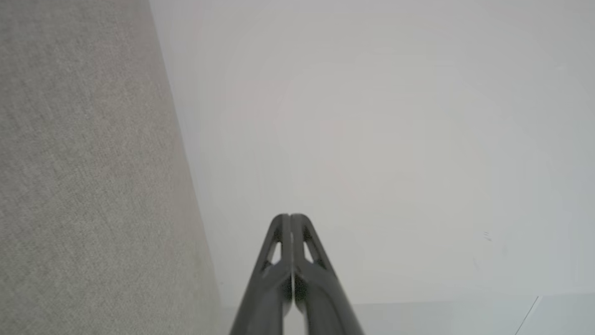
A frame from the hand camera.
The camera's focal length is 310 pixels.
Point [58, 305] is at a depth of 17.7 cm.
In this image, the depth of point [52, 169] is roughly 17.9 cm.
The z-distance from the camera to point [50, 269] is 17.2 cm.
